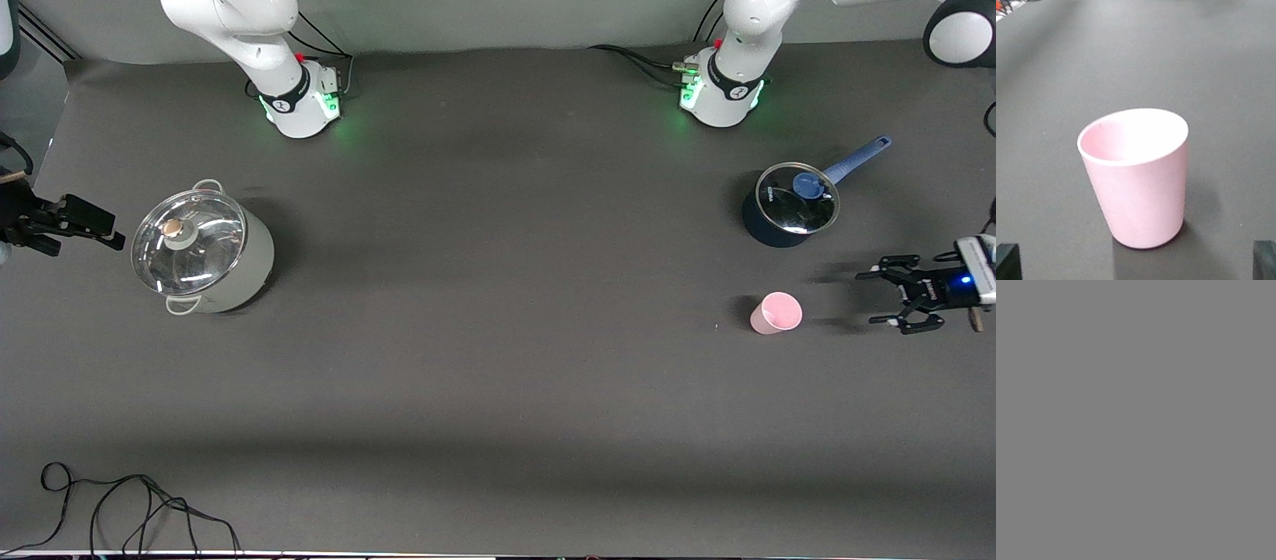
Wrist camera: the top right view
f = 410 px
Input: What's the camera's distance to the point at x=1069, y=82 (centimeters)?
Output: About 61.9cm.
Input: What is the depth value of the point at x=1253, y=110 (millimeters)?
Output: The camera is 466mm from the point at x=1253, y=110.
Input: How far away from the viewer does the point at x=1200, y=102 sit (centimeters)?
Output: It's roughly 50.2cm from the lens.
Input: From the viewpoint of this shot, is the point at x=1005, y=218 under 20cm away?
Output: No
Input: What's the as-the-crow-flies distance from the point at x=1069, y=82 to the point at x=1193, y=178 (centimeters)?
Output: I'd say 31.8cm.
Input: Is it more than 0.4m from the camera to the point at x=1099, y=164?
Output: No
